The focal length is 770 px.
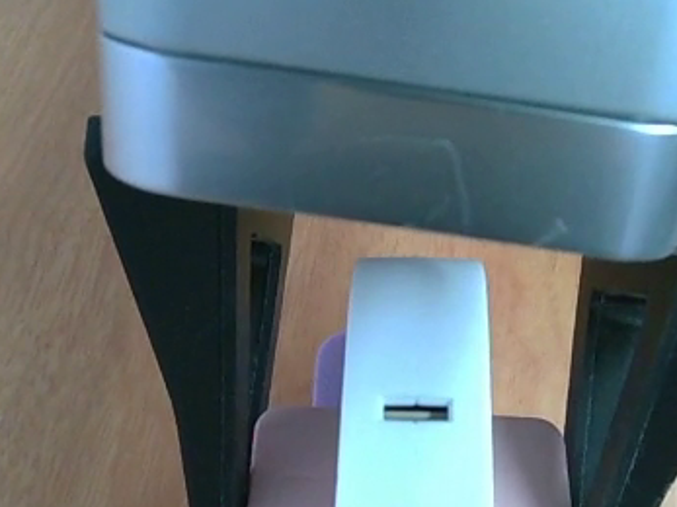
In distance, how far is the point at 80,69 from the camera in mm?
309

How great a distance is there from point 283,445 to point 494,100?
0.11 m

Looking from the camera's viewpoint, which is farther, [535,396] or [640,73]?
[535,396]

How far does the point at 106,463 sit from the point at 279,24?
20.7 cm

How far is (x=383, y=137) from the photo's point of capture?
0.05 metres

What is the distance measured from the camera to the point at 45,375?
24.1cm

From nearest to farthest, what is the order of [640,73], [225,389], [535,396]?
[640,73] → [225,389] → [535,396]

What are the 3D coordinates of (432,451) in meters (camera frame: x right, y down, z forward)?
(0.010, 0.021, 0.081)

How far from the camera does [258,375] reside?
5.83 inches

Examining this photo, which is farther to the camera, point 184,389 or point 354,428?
point 184,389

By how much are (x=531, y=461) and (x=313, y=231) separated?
14.8 cm

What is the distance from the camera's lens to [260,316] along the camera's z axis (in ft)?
0.50

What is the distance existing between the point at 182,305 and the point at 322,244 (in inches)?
6.13

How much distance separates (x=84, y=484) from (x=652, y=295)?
0.573ft

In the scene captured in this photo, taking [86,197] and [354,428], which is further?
[86,197]

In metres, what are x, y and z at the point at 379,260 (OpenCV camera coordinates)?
(0.005, 0.001, 0.097)

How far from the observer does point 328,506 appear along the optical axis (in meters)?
0.13

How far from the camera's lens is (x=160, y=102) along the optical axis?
5.0 centimetres

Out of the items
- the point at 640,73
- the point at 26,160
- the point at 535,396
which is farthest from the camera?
the point at 26,160

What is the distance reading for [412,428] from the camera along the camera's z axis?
8.3 centimetres

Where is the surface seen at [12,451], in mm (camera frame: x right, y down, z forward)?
(-95, 58, 229)

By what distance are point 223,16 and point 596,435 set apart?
0.11 meters

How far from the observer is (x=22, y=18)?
32.2 centimetres
